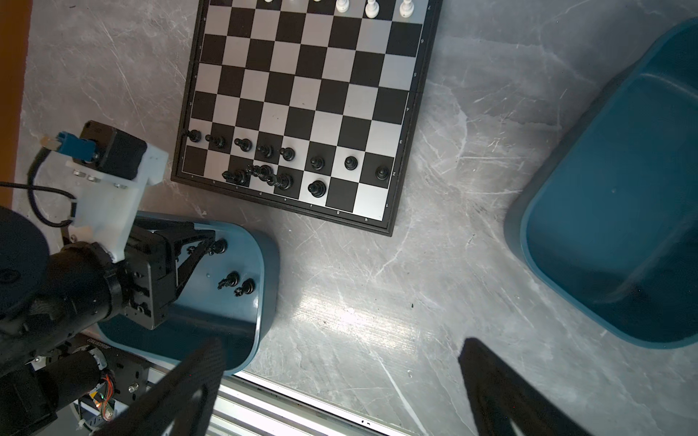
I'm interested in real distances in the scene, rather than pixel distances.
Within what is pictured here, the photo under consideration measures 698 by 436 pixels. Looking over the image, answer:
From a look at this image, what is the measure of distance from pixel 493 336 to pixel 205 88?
471mm

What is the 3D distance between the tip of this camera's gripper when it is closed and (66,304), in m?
0.194

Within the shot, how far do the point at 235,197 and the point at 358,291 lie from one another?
0.211 m

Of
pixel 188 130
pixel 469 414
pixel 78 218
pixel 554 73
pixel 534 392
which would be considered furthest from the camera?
pixel 188 130

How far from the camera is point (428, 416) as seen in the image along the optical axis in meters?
0.304

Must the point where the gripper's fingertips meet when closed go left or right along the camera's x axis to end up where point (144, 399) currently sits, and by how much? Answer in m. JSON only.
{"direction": "left", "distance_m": 0.051}

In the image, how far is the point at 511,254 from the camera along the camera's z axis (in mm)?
283

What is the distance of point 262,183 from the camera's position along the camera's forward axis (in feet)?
1.053

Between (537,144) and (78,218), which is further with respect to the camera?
(537,144)

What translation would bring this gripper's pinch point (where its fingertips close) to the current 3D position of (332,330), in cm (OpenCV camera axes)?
(-1.0, 9.8, 23.2)

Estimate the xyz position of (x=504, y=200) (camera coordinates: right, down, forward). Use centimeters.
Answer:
(18.9, -1.2, 28.3)

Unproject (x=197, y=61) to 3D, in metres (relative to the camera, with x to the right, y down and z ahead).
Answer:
(-0.197, -0.194, 0.338)

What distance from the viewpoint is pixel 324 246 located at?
32.7 cm

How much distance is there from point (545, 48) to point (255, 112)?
34.7 centimetres

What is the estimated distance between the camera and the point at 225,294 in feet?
1.163

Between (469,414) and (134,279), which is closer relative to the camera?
(134,279)

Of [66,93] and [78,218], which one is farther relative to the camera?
[66,93]

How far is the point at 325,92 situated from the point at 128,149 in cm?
20.5

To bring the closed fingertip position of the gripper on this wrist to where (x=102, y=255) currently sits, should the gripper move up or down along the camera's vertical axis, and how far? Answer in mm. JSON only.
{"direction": "up", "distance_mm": 19}

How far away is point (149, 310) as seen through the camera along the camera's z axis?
0.674 feet

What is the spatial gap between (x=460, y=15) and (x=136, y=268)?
40.9 cm

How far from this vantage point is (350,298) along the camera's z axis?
0.321m

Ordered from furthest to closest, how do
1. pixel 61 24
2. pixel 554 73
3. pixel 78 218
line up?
pixel 61 24 > pixel 554 73 > pixel 78 218

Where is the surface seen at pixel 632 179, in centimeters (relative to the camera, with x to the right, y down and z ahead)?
(30.5, -3.1, 25.7)

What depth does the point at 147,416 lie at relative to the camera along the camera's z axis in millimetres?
61

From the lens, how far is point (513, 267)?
28.2 cm

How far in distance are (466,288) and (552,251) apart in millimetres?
98
